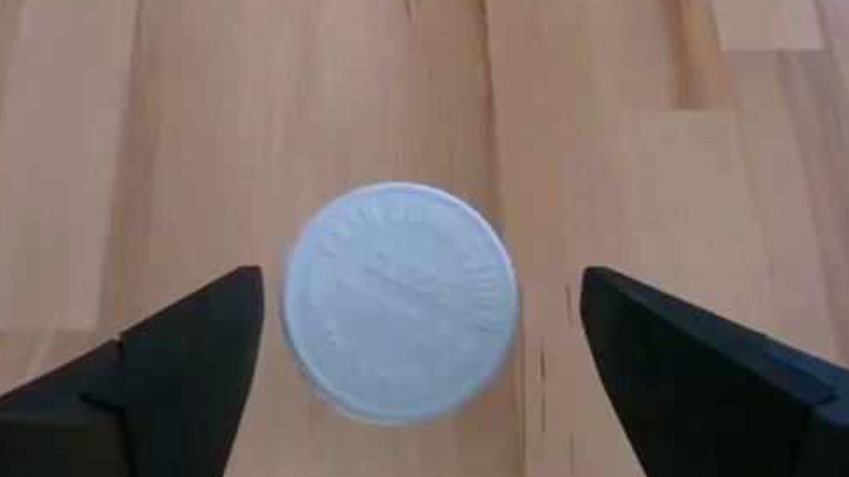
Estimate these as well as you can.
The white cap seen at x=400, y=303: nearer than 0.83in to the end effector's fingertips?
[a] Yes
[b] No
a
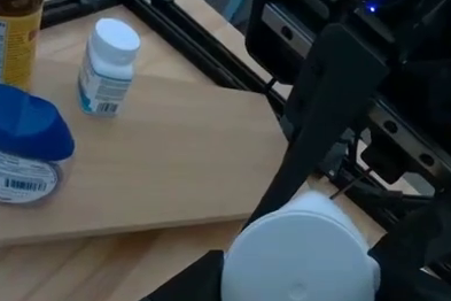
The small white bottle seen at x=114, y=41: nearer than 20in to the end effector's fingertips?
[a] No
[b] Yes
b
